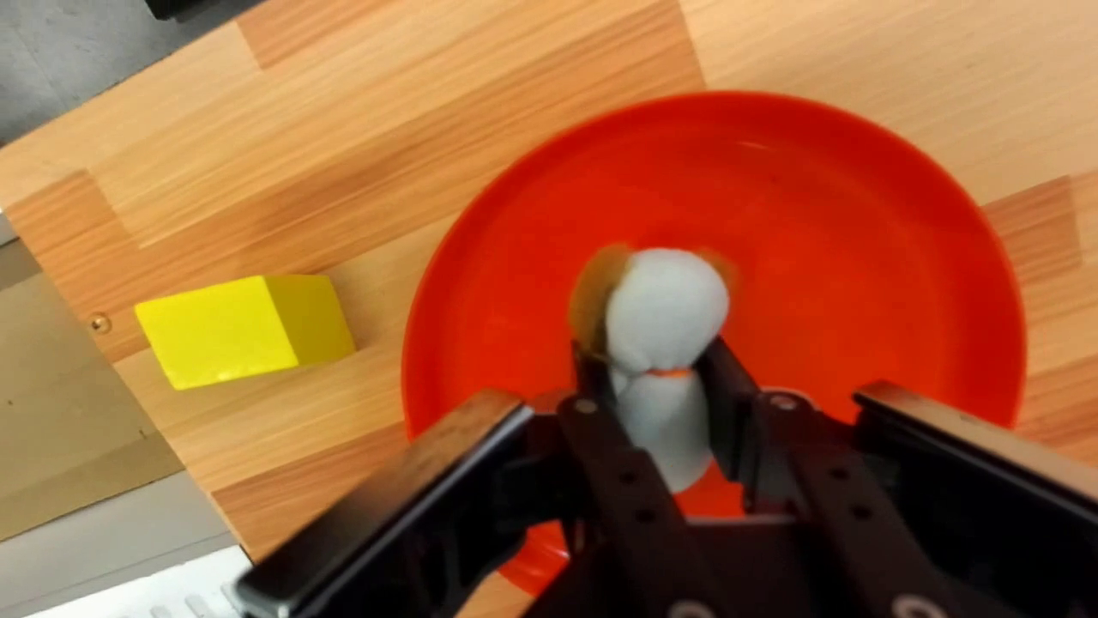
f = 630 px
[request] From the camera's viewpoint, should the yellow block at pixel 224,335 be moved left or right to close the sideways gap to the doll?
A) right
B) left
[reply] A)
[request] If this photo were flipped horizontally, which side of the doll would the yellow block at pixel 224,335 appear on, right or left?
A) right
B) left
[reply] A)
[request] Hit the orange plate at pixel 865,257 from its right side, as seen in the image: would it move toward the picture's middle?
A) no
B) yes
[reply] B)
